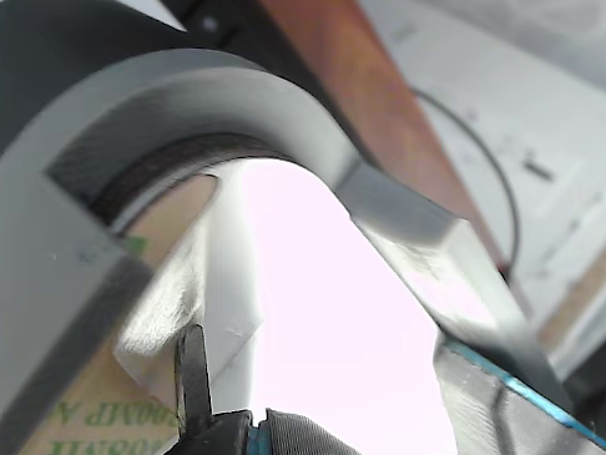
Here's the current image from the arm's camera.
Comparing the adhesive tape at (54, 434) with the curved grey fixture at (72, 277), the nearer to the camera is the curved grey fixture.
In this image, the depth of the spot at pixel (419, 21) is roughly 1992 millimetres.
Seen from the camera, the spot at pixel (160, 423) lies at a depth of 119 millimetres.
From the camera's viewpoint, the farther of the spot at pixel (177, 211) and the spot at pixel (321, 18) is the spot at pixel (321, 18).
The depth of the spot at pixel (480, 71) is 1881 millimetres.
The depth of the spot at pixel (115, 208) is 102 millimetres.
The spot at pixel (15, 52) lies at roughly 121 millimetres from the camera.
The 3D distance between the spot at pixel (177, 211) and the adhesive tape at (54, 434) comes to 34 millimetres.
